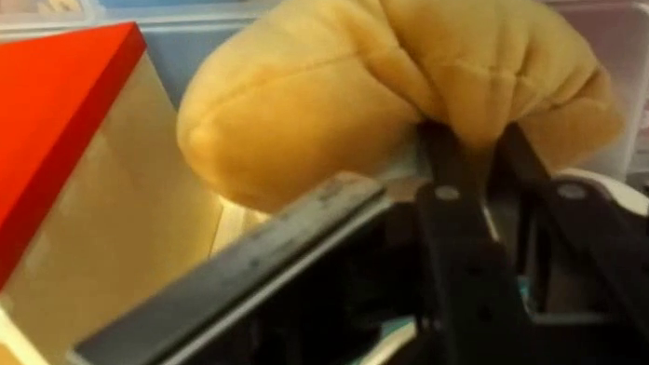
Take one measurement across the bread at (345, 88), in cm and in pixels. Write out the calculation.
Actual size ≈ 9.8 cm
Edges: (177, 114), (594, 52)
Apparent size = √((594 − 177)² + (114 − 52)²) = 422 px
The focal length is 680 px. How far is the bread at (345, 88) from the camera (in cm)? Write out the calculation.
Distance = focal length × actual size / apparent size = 680 × 9.8 / 422 = 15.8 cm
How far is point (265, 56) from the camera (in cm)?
15.4
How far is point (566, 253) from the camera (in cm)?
11.1
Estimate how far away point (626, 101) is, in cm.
21.7
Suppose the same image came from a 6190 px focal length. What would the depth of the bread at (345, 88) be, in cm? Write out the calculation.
Distance = focal length × actual size / apparent size = 6190 × 9.8 / 422 = 143.7 cm
